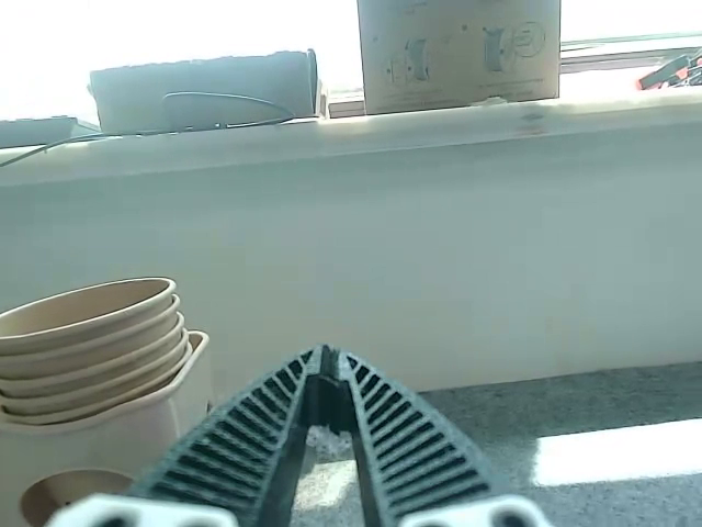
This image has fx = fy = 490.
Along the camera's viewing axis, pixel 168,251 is 470 mm out.
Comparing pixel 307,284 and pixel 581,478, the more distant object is pixel 307,284.
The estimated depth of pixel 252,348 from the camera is 495 mm.
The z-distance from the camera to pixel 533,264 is 489 mm.
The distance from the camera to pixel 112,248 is 467 mm.
